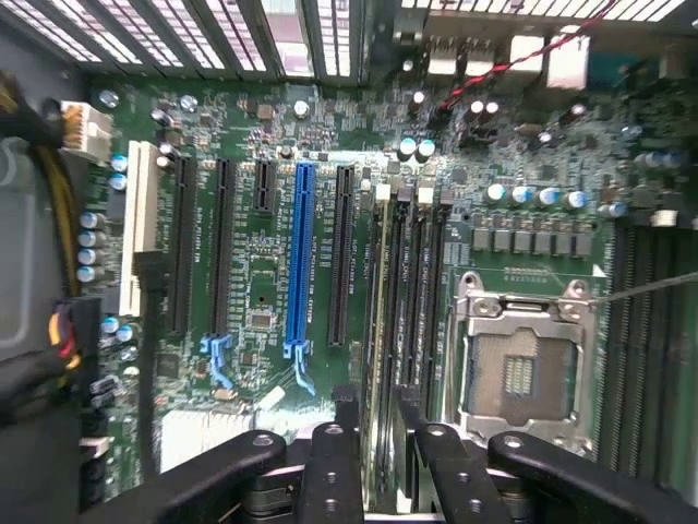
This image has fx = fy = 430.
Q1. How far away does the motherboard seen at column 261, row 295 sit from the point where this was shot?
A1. Depth: 22.5 cm.

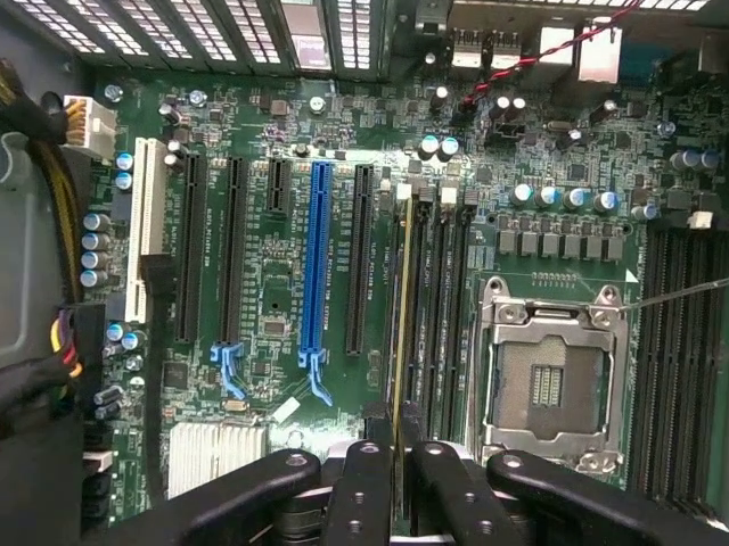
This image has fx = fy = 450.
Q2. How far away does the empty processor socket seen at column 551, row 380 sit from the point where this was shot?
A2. Depth: 21.9 cm.

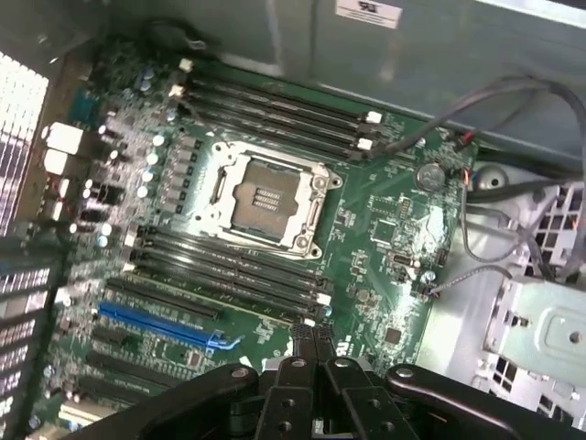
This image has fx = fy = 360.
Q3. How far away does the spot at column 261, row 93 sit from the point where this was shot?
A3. Depth: 27.6 cm.

